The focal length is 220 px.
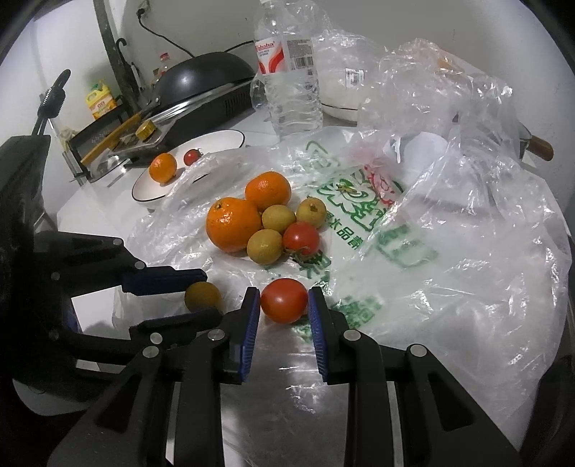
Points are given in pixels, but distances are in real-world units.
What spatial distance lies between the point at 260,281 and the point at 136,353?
9.6 centimetres

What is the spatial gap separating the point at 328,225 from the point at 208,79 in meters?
0.456

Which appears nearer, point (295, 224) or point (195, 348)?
point (195, 348)

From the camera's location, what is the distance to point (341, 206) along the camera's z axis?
18.9 centimetres

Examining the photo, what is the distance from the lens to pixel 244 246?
0.164 m

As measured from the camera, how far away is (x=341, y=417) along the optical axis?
82mm

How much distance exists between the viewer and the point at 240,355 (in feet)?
0.233

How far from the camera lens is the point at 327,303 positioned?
0.132 m

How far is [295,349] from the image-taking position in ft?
0.380

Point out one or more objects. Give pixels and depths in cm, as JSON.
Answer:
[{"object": "tomato", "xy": [284, 300], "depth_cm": 11.6}]

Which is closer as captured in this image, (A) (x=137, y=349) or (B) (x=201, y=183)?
(A) (x=137, y=349)

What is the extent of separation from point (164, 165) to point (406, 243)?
0.302 meters

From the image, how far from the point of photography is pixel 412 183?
0.137 m

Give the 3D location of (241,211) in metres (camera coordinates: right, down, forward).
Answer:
(-0.032, -0.017, 0.159)

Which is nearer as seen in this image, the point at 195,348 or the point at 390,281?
the point at 195,348

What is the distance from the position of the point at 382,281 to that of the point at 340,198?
0.091 metres

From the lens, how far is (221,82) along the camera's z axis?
0.402 meters

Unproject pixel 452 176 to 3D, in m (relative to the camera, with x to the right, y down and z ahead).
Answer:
(0.123, -0.043, 0.124)
